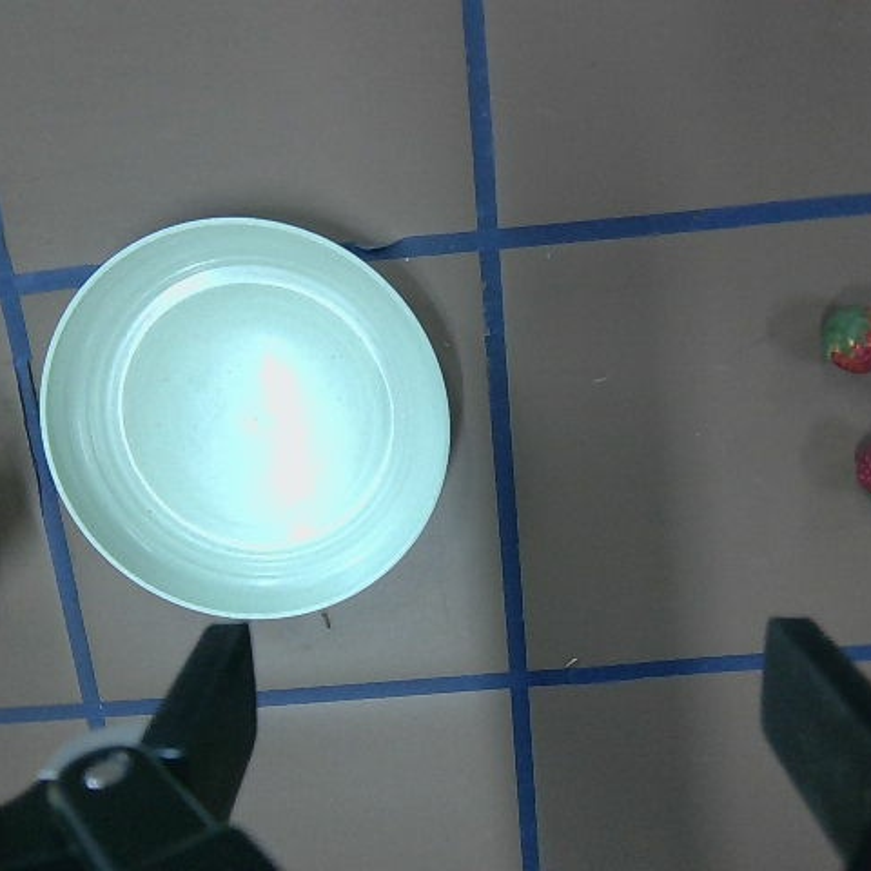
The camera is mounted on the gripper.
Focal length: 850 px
Centering the tool tip on the plate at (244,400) calls for a sideways translation of 118 mm left.
You point straight at the strawberry at (857,331) after moving 176 mm right and 36 mm up.
